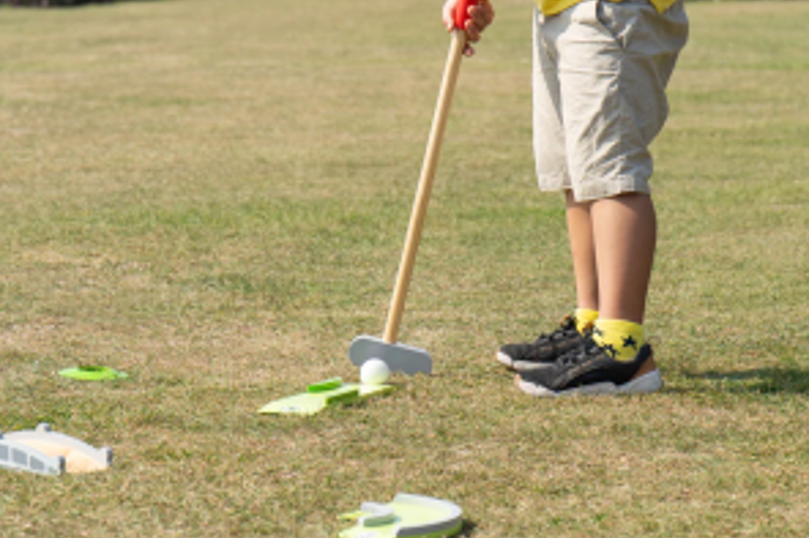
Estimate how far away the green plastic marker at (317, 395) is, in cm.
301.1
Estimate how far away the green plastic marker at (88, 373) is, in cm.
324.4
